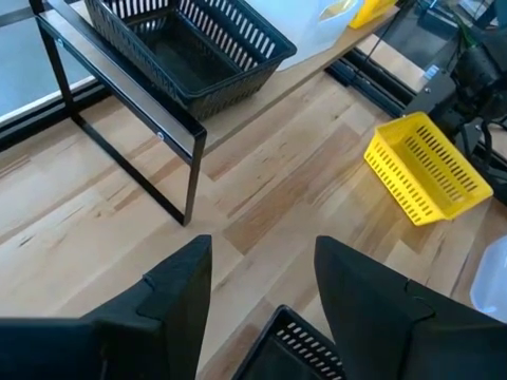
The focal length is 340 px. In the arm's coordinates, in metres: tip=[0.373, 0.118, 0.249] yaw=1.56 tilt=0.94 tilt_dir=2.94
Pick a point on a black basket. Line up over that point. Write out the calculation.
Black basket: pixel (205, 46)
Spot straight below the gripper: (183, 357)
Error right in the picture ≈ -0.017 m (as if seen from straight overhead; perspective puts the point's pixel right of the landing spot)
Error up in the picture ≈ 0.248 m
Picture right, in the arm's axes = (cos(yaw), sin(yaw)) = (cos(1.56), sin(1.56)) = (0.011, 1.000)
Picture up, in the arm's axes = (-sin(yaw), cos(yaw)) = (-1.000, 0.011)
Move = error right × picture right + error up × picture up = -0.017 × (0.011, 1.000) + 0.248 × (-1.000, 0.011) = (-0.248, -0.014) m
New position = tip + move = (0.373, 0.118) + (-0.248, -0.014) = (0.125, 0.104) m
Distance to move = √((-0.248)² + (-0.014)²) = 0.248 m
Lined up to begin with (within 0.02 m)? 0.248 ≥ 0.02, so no
